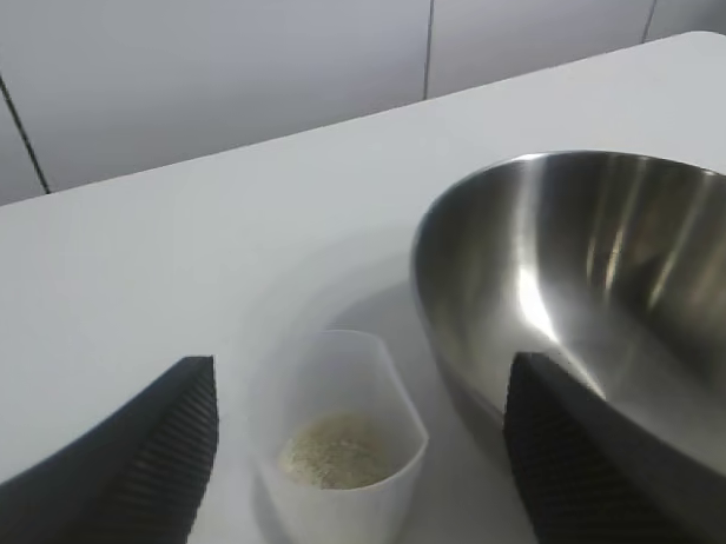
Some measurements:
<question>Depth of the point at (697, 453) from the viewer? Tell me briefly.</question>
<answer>Close to 29.6 centimetres.</answer>
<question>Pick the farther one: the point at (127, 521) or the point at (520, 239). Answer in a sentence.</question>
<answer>The point at (520, 239), it's more distant.</answer>
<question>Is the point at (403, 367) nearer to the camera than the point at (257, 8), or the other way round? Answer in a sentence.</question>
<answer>The point at (403, 367) is nearer.</answer>
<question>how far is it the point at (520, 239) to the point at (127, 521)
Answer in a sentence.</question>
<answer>It comes to 30.8 centimetres.</answer>
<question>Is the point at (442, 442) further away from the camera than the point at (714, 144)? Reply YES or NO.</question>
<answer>NO</answer>
